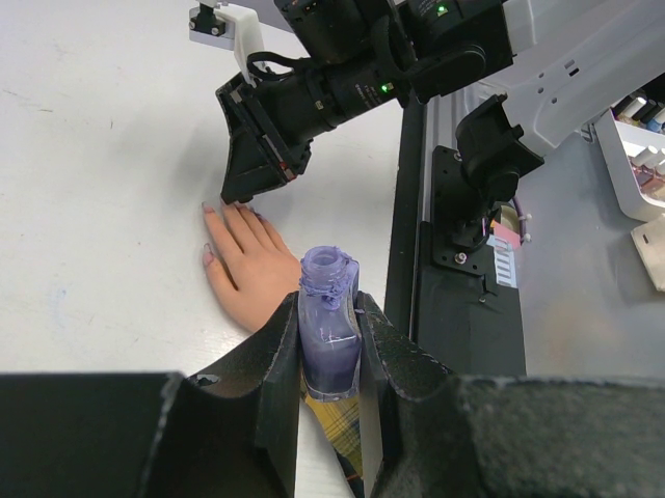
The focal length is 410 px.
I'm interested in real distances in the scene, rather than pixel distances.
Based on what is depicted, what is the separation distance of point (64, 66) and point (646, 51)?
23.41 inches

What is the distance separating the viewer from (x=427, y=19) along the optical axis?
0.293m

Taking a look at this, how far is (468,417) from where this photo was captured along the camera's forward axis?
3.4 cm

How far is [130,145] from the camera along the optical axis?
0.449m

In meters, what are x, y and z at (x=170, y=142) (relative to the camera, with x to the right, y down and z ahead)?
(-0.188, -0.129, 0.465)

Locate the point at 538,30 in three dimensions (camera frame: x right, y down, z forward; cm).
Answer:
(14.6, -16.1, 28.8)

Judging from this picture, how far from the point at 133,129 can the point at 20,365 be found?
0.889 ft

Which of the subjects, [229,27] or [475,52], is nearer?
[475,52]

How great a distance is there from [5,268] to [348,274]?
1.219ft

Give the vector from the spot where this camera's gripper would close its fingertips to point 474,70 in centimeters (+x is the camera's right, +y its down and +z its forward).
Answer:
(10.3, -15.2, 14.5)

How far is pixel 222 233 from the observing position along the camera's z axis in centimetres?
40.2

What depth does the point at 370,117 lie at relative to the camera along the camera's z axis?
1.900 feet

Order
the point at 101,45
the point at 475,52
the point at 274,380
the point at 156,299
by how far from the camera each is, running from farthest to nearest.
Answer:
the point at 101,45, the point at 156,299, the point at 475,52, the point at 274,380

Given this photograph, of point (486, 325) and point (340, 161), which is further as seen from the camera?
point (340, 161)

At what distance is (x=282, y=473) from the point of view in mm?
94

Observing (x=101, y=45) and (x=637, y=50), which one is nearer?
(x=637, y=50)

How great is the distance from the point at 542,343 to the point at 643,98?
1.638ft

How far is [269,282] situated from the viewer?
37.9 centimetres

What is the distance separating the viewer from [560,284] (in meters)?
0.519

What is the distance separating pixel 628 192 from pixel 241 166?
0.581 meters

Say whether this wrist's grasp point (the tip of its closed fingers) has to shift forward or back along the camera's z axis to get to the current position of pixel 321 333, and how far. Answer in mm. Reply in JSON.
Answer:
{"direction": "back", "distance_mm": 32}

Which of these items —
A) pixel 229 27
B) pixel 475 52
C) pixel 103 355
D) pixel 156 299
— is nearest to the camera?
pixel 475 52

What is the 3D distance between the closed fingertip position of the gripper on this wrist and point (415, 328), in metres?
0.305

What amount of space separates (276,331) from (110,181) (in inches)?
15.63

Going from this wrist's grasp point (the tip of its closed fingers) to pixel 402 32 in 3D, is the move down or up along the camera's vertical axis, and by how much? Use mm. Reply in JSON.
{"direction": "up", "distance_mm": 175}

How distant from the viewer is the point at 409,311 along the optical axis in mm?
447

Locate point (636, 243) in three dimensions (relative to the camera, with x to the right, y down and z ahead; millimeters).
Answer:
(441, -18, 591)
